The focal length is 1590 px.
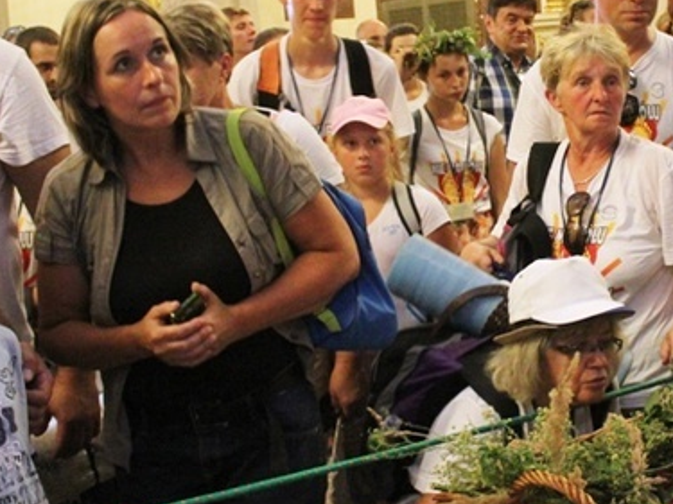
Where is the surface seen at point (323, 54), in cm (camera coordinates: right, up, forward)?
(-5, 75, 601)

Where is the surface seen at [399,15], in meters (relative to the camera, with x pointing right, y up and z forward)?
(0.72, 2.72, 18.22)

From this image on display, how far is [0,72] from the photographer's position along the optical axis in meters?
3.62

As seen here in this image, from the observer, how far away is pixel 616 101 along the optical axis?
4.28m

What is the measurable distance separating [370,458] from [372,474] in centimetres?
95

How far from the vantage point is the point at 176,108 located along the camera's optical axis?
3.32 metres

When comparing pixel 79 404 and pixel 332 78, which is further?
pixel 332 78

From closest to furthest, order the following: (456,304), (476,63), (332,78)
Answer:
(456,304)
(332,78)
(476,63)

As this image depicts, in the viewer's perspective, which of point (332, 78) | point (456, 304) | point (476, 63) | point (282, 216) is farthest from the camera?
point (476, 63)

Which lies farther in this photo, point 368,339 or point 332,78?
point 332,78

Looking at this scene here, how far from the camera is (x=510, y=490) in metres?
2.70

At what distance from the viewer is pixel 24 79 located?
3636 mm

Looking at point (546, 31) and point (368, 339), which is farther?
point (546, 31)

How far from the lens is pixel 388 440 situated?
372cm

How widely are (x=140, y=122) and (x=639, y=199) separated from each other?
1501 millimetres

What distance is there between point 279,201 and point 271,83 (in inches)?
108

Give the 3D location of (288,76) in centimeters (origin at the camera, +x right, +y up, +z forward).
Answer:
(-18, 67, 603)

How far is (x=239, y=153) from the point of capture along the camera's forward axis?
3.31m

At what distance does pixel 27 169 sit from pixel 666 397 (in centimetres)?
154

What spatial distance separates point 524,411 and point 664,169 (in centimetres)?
95

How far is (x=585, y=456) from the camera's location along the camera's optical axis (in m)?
2.75

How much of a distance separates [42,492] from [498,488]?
0.98 m

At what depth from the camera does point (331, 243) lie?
132 inches
